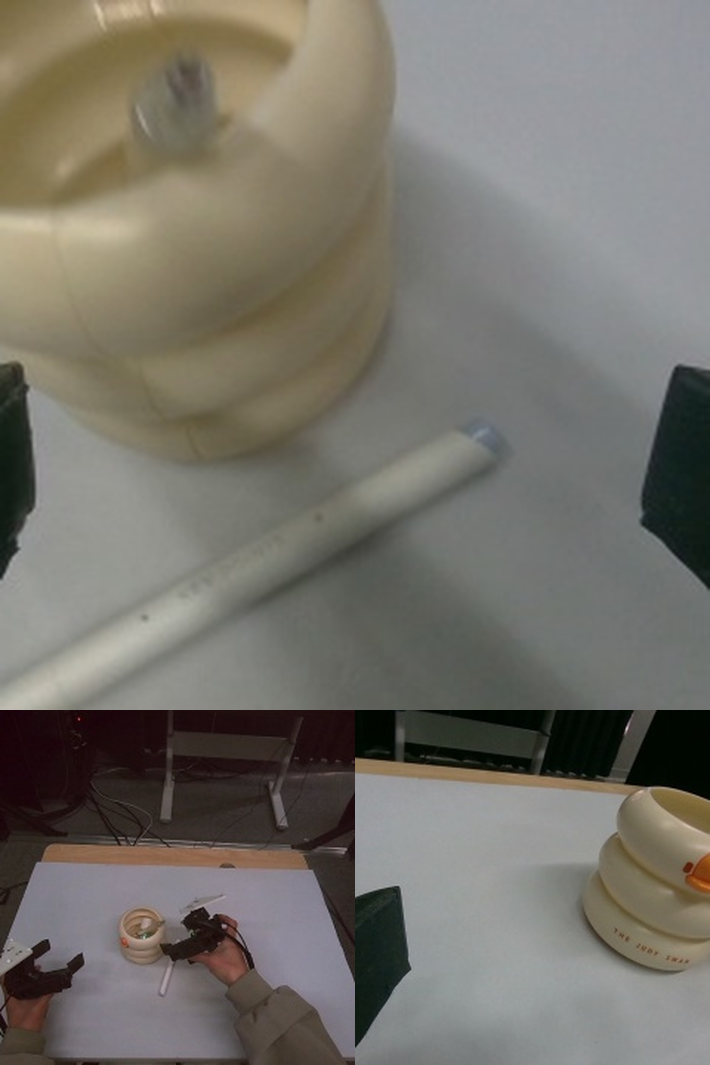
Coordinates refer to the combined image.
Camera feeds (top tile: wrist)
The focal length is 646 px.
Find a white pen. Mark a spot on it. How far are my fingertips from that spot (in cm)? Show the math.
Where the fingertips would meet: at (321, 392), depth: about 11.2 cm
White pen: at (267, 572), depth: about 15.3 cm
Forward = object depth - fingertip depth = 15.3 - 11.2 = 4.1 cm
Right of the fingertips: about -1.0 cm
Down from the fingertips: about 4.5 cm
Straight-line distance = sqrt(forward^2 + right^2 + down^2) = sqrt(4.1^2 + (-1.0)^2 + 4.5^2) = 6.2 cm
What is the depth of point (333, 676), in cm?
15.1
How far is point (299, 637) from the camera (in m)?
0.155
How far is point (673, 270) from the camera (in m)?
0.178
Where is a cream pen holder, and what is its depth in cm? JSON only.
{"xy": [134, 282], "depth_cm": 9.6}
